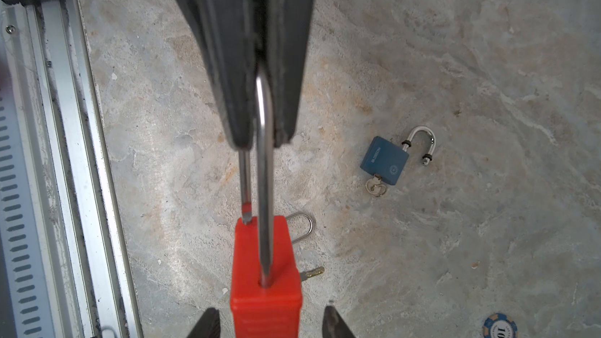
Which way could the poker chip @ (x=498, y=326) slide in the image and risk hitting the small key @ (x=306, y=274), right or left?
Answer: left
If a push sent the small key @ (x=306, y=274) sliding away from the poker chip @ (x=498, y=326), which direction would it head from the camera's viewpoint, right or left?
Answer: left
